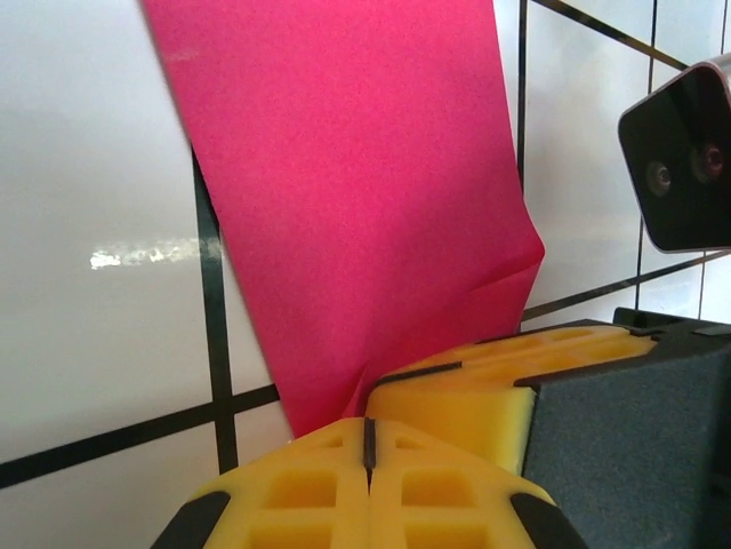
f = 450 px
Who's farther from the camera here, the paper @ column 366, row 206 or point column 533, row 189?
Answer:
That's point column 533, row 189.
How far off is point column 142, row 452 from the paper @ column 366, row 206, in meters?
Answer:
About 0.066 m.
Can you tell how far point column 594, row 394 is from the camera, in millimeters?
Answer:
Depth: 80 mm.
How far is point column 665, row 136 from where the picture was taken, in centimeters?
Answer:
About 11.4 cm from the camera.
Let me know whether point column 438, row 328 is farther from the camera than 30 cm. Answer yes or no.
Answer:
no
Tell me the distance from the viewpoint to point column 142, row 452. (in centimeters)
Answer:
The camera is 7.9 cm from point column 142, row 452.
